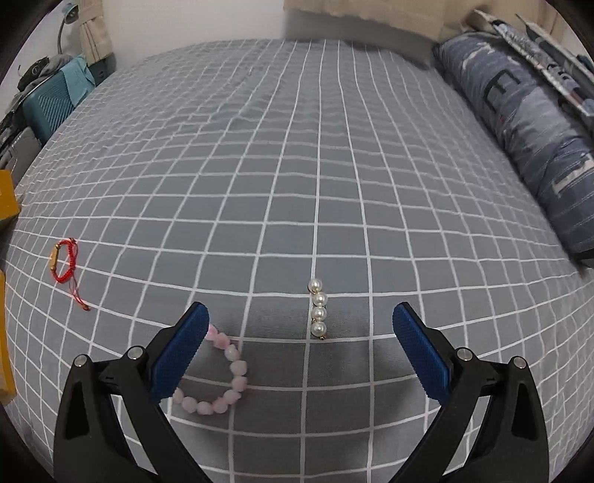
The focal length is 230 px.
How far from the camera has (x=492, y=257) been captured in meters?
0.22

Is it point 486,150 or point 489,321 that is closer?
point 489,321

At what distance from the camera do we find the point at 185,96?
0.41 m

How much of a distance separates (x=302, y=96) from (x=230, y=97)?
0.15 meters

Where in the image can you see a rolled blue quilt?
(520, 123)

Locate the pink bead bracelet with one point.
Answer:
(219, 375)

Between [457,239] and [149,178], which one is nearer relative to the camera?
[457,239]

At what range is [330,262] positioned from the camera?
0.660ft

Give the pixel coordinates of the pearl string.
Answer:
[318, 310]

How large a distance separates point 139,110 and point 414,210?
0.63m

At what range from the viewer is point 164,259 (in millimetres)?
189

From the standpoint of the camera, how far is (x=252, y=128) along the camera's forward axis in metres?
0.33

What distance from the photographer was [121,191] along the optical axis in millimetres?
237

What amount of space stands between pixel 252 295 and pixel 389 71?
0.74 m

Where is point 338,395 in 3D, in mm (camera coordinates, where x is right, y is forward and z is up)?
(25, 136, -110)

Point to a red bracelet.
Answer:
[63,262]

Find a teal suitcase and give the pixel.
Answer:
[52, 100]

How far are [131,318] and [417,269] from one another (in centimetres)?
27.1

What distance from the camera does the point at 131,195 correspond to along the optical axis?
0.763ft

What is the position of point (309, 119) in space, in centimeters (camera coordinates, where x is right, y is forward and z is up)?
(1.1, 35.6, 21.3)

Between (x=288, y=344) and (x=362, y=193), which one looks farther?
(x=362, y=193)

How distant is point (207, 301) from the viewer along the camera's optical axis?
172mm
